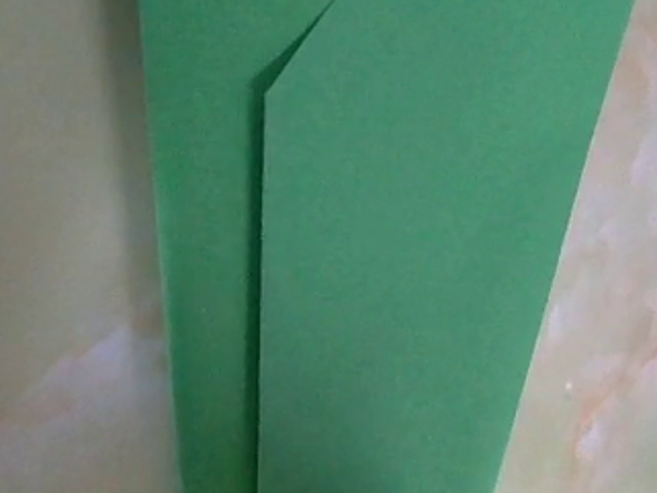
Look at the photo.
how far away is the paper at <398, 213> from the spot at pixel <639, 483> 69 mm
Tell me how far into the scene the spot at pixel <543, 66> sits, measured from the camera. 97 mm
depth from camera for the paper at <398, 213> 86 mm
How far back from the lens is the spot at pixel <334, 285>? 82 mm
